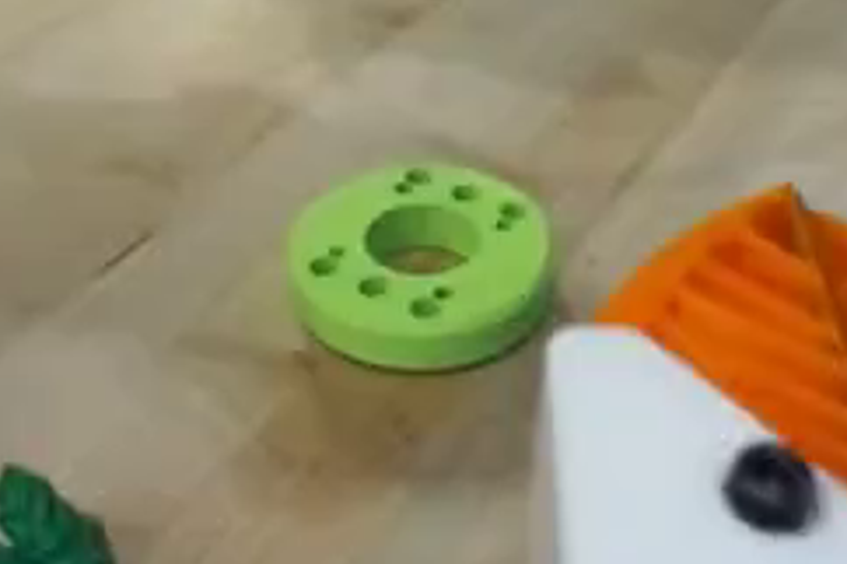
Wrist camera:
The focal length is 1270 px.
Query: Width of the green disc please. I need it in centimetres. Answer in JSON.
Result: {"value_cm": 8.4}
